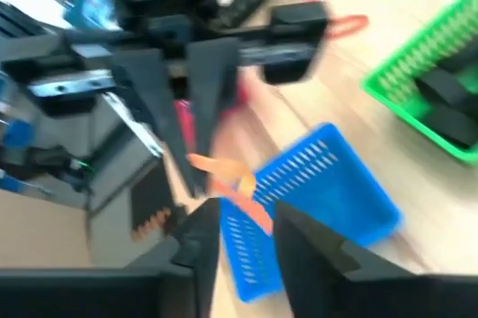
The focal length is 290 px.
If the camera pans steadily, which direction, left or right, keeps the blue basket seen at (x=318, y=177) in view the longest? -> right
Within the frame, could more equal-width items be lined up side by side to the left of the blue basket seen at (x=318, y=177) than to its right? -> yes
